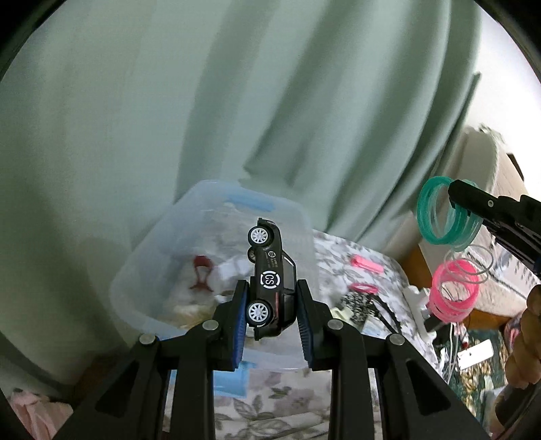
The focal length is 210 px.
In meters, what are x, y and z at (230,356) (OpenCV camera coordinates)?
(-0.014, 0.046, 0.066)

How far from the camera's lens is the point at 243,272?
0.283 meters

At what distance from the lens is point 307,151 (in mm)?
476

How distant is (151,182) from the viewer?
29.9cm

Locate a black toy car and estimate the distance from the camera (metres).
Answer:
[269,291], 0.105 metres

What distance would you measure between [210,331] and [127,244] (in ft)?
0.925

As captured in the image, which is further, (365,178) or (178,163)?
(365,178)

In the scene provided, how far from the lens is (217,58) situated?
0.299m

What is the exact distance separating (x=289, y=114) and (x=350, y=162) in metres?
0.211

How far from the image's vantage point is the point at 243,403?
0.221 m

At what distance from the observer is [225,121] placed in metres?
0.398

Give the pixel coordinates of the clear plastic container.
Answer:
(142, 267)

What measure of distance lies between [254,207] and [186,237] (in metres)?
0.140

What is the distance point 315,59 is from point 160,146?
380 mm

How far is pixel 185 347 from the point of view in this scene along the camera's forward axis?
0.064m

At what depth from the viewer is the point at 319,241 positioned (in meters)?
0.611

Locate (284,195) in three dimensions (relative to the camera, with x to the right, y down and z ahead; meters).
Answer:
(0.043, -0.104, 0.572)

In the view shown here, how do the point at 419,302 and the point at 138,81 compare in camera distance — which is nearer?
the point at 138,81

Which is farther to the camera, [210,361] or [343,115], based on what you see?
[343,115]
